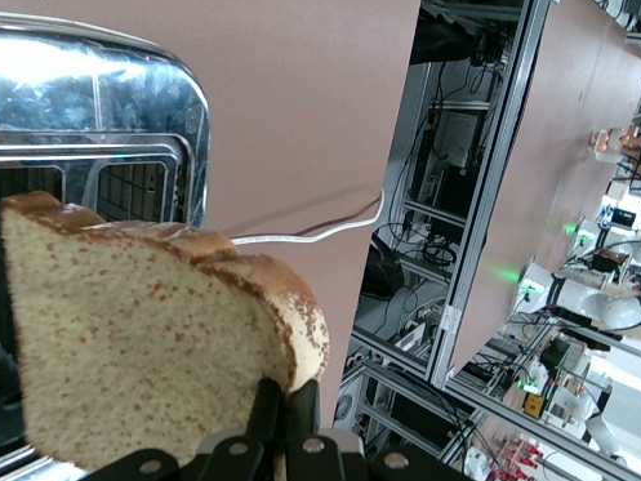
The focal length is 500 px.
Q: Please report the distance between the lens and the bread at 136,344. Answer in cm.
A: Around 17.9 centimetres
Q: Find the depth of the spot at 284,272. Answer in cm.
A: Around 15.9 centimetres
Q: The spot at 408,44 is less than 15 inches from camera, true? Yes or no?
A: No
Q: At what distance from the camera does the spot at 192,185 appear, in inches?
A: Around 10.5 inches
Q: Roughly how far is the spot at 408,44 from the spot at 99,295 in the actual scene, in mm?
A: Around 666 millimetres
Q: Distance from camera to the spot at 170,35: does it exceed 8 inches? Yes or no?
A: Yes
